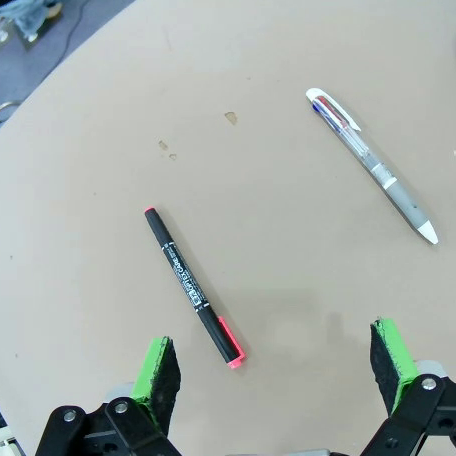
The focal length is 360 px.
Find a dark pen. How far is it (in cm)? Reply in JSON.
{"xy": [192, 286], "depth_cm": 24.8}
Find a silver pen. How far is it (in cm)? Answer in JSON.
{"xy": [372, 165], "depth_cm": 23.8}
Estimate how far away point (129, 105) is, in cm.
28.6
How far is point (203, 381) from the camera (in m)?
0.25
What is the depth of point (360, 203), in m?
0.24
